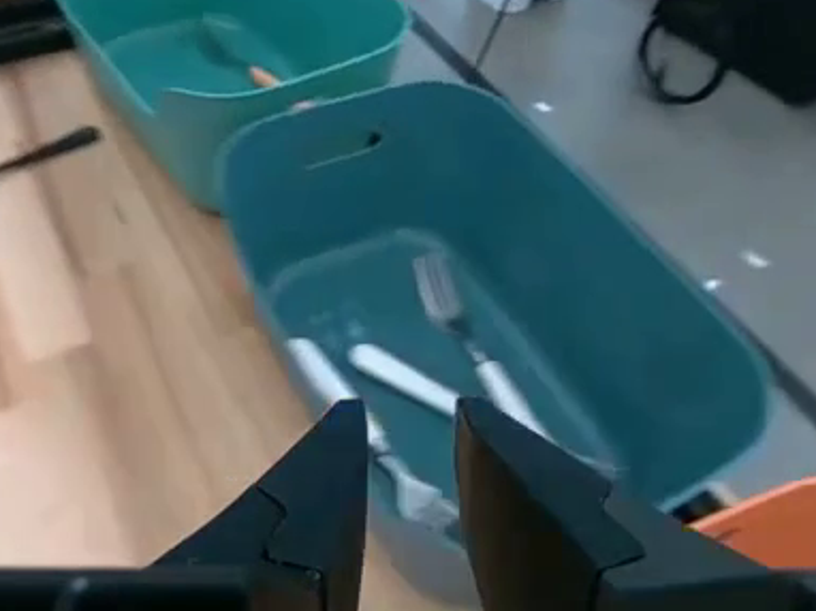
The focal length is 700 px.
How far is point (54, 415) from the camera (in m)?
0.398
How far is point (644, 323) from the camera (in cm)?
37.0
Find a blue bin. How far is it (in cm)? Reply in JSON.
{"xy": [528, 195], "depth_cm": 41.8}
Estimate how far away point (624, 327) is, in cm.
38.3
